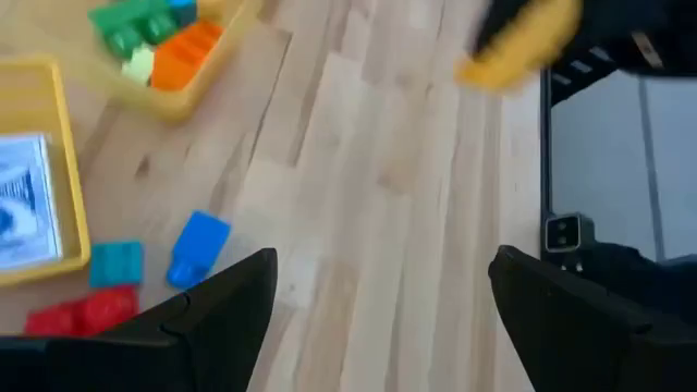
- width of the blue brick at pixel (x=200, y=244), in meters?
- 0.032m
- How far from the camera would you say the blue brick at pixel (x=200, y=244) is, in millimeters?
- 275mm
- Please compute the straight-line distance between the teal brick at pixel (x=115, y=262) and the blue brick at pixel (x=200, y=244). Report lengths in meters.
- 0.061m
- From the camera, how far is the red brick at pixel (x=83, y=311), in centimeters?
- 23.6cm
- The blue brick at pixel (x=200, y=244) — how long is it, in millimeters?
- 60mm
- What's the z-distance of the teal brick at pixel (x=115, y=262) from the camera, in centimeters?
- 26.0cm
